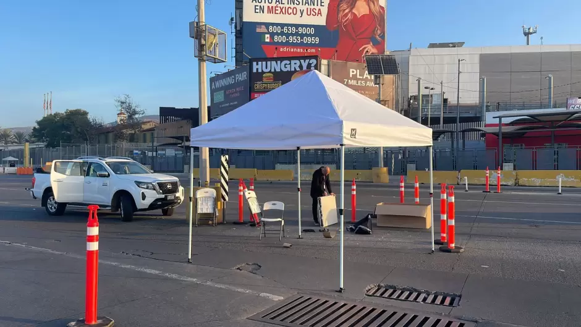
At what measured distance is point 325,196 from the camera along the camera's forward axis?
1021 cm

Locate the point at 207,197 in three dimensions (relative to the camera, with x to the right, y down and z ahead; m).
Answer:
(-2.15, 0.89, 12.16)

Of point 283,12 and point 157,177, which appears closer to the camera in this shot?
point 157,177

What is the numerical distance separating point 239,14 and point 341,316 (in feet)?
174

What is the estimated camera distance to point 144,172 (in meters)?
14.6

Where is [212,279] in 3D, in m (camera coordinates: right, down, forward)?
(-1.19, 1.78, 7.14)

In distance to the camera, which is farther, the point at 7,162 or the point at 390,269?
the point at 7,162

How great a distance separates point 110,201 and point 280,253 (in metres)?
6.82

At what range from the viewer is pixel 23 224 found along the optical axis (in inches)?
520

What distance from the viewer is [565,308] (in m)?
5.76

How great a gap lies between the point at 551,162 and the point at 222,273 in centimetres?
2910

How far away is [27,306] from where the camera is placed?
19.1 ft

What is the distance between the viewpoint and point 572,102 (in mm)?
41312

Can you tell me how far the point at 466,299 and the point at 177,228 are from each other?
799 cm

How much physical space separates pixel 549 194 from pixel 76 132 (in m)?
68.1

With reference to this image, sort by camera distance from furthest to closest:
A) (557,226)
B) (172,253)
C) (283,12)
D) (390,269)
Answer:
(283,12) > (557,226) > (172,253) > (390,269)

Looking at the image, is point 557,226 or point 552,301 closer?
point 552,301

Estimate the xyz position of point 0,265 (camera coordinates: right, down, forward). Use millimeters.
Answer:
(-4968, 1746, 7980)

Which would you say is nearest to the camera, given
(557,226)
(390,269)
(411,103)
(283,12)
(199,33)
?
(390,269)

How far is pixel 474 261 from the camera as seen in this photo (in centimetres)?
823

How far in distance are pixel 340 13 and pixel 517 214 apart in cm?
3942

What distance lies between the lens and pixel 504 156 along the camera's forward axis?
1271 inches

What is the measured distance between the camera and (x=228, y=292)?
6488 millimetres
